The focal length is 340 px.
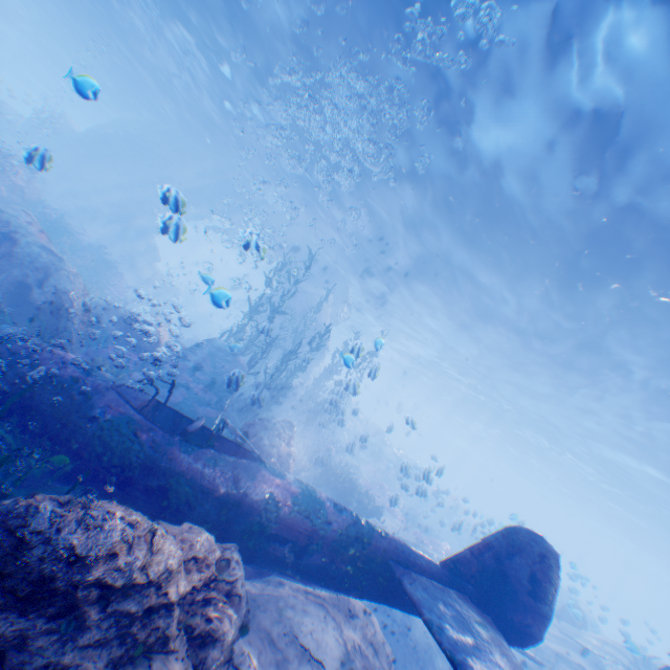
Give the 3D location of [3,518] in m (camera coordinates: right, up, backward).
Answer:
(-2.31, -1.28, -2.34)

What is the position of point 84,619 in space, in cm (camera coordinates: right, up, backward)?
(-182, -207, -244)

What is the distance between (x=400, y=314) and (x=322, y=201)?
11978 mm

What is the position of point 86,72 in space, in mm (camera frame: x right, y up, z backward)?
(-21558, 22738, -29047)

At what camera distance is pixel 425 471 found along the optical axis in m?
9.66

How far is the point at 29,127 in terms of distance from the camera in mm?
26156

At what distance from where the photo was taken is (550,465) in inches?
1485

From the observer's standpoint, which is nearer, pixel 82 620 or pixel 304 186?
pixel 82 620

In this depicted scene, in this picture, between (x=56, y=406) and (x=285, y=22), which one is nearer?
(x=56, y=406)

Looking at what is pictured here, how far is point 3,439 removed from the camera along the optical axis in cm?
442

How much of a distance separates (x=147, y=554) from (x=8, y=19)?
50.0m

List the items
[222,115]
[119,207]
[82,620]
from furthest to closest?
[119,207], [222,115], [82,620]

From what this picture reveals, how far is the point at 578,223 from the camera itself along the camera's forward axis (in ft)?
36.0

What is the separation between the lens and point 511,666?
3977 millimetres

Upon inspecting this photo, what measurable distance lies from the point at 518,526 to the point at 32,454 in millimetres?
6510

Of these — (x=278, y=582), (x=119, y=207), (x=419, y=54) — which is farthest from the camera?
(x=119, y=207)

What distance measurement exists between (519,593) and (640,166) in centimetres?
1024

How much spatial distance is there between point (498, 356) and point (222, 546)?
22.8 meters

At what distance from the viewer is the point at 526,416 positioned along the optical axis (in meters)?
29.4

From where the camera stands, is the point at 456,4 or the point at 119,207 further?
the point at 119,207

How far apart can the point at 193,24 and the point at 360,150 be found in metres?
9.47

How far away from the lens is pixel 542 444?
33062mm

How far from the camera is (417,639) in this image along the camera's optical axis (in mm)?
10609
